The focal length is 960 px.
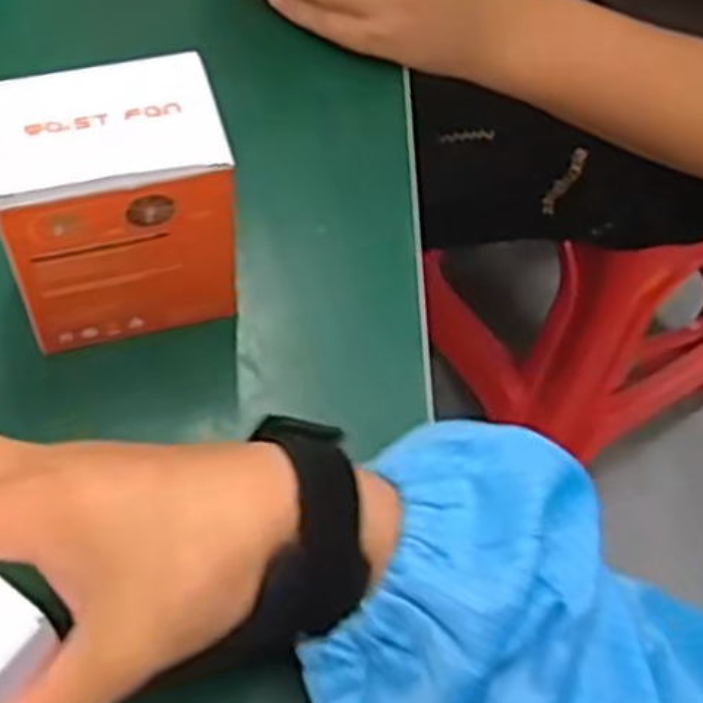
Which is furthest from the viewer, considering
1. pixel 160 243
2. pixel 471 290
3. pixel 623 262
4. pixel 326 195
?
pixel 471 290

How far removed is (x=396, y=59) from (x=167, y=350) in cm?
21.1

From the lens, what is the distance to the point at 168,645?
26.8cm

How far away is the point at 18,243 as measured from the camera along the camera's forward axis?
0.342 meters

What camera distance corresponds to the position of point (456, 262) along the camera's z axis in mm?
1291

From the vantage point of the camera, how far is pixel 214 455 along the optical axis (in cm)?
28.6

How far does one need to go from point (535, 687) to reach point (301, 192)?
0.881 feet

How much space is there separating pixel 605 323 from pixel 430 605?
0.740m

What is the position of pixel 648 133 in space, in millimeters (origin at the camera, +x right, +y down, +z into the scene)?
(170, -126, 547)

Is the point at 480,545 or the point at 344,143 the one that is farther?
the point at 344,143

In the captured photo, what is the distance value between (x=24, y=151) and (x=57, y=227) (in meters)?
0.030

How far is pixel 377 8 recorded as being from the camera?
1.618ft

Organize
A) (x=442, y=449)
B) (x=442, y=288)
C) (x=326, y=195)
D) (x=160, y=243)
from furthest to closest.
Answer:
1. (x=442, y=288)
2. (x=326, y=195)
3. (x=160, y=243)
4. (x=442, y=449)

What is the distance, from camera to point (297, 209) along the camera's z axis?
0.472 meters

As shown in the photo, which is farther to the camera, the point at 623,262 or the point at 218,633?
the point at 623,262

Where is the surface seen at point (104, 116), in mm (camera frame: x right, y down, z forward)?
(-93, -88, 349)

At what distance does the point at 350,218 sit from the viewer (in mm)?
469

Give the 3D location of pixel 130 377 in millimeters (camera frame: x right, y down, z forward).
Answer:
(-95, 10, 413)

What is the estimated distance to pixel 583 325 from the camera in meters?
0.987

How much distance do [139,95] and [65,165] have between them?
0.044m

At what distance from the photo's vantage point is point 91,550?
267 mm

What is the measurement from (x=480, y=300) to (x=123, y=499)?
1063 millimetres

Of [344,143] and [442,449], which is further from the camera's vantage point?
[344,143]
